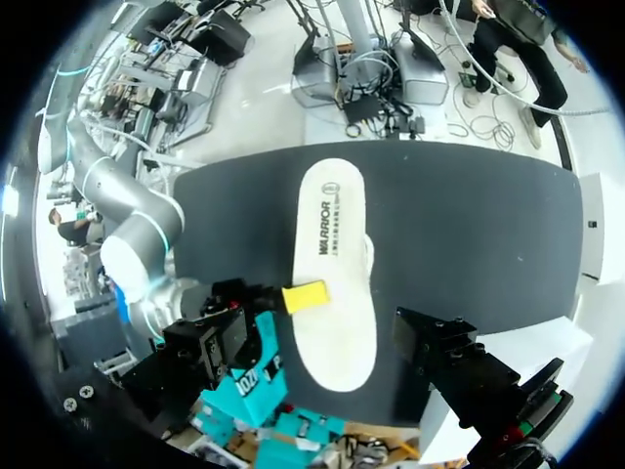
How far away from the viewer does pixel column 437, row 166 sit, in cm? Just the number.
30.6
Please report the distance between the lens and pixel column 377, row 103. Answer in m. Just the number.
0.878
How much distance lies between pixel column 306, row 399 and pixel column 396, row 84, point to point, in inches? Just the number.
54.2
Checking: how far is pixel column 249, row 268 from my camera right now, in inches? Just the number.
17.9
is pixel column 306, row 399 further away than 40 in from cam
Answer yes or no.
No
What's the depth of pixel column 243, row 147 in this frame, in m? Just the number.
1.311
